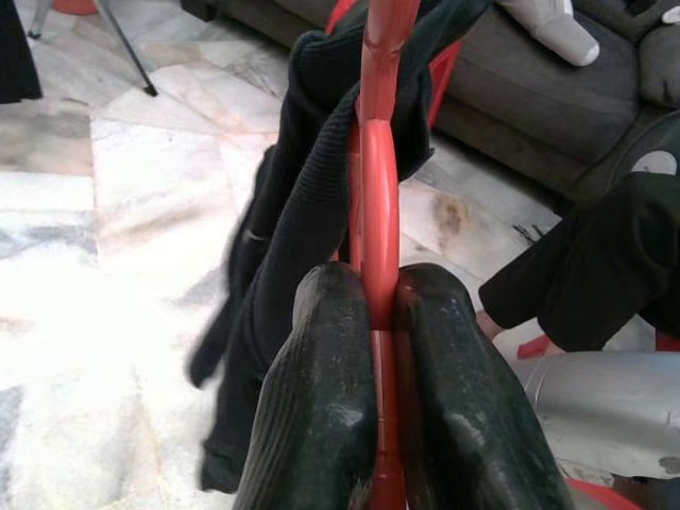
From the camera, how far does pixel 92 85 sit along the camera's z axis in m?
1.108

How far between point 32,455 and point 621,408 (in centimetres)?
76.6

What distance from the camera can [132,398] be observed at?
2.353ft

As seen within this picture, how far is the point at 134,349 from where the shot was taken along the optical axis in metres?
0.765

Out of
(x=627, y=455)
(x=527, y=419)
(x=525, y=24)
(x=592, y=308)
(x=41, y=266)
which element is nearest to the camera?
(x=527, y=419)

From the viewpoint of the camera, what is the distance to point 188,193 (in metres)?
0.994

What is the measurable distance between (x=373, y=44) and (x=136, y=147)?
3.580 feet

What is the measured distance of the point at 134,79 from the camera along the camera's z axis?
117.1 centimetres

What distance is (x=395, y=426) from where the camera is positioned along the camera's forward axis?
0.075 metres

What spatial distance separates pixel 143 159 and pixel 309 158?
1.013 metres

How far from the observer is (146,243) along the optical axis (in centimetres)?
89.0

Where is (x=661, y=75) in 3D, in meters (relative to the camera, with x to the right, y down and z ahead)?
(0.798, -0.446, 1.070)

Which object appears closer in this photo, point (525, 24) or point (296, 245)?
point (296, 245)

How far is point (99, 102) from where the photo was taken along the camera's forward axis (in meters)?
1.078

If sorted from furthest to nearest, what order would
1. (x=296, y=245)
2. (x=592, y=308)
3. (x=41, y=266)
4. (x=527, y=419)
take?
(x=41, y=266) > (x=592, y=308) > (x=296, y=245) > (x=527, y=419)

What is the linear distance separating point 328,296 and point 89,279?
2.909 ft

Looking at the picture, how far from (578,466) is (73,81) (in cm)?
132.1

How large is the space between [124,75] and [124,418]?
924mm

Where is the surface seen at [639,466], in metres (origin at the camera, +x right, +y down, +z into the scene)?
(0.198, 0.144, 0.286)

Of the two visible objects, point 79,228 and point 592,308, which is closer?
point 592,308

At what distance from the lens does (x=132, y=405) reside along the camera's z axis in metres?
0.710

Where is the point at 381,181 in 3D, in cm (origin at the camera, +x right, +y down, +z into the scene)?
(0.8, -1.6, 9.4)

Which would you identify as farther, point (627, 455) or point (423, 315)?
point (627, 455)
